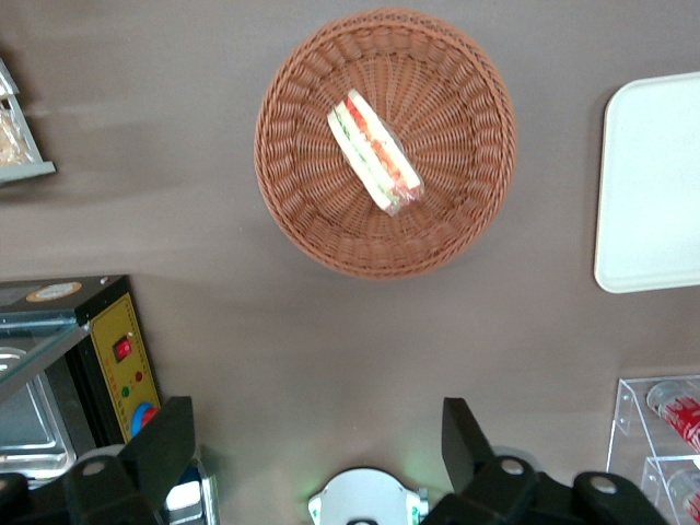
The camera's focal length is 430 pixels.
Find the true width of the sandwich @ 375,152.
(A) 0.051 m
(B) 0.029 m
(A)
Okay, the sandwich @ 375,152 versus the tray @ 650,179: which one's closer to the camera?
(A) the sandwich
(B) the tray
(A)
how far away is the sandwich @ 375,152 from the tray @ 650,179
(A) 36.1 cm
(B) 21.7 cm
(A)
